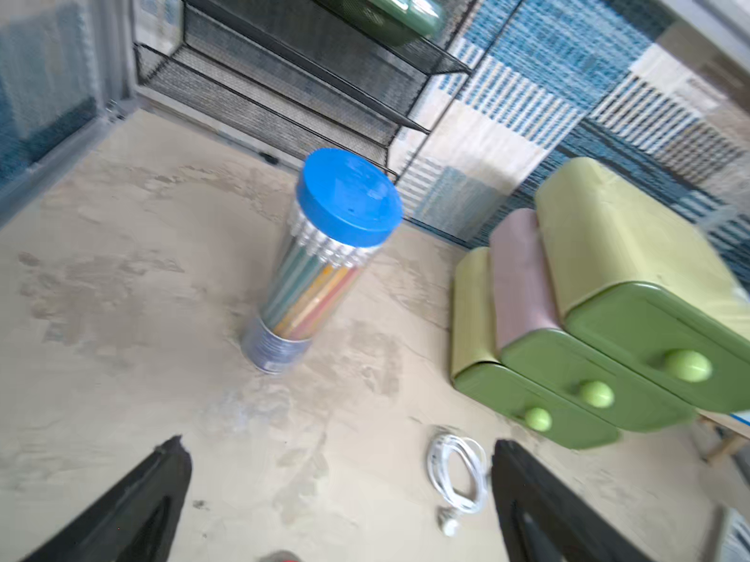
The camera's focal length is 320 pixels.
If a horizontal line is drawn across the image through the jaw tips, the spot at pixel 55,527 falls below it.
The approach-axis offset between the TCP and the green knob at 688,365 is 5.5 in.
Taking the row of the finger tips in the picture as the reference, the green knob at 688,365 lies above it.
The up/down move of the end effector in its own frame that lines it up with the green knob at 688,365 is 3.6 in down.
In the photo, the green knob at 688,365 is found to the right of the gripper.
